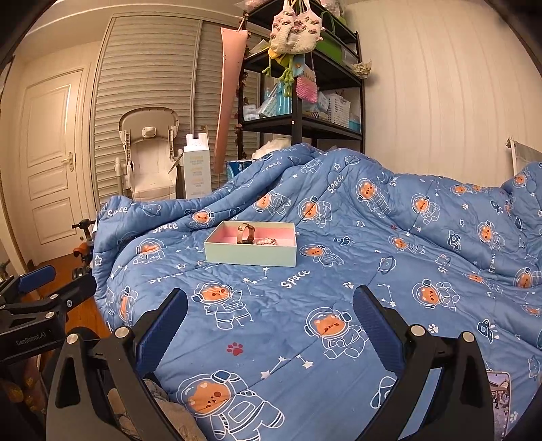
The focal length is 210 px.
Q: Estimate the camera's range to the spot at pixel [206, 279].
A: Roughly 375 millimeters
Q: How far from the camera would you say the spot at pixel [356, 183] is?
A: Roughly 596 millimeters
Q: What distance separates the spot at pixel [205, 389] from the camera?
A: Roughly 166 millimeters
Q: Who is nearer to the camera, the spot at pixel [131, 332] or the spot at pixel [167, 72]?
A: The spot at pixel [131, 332]
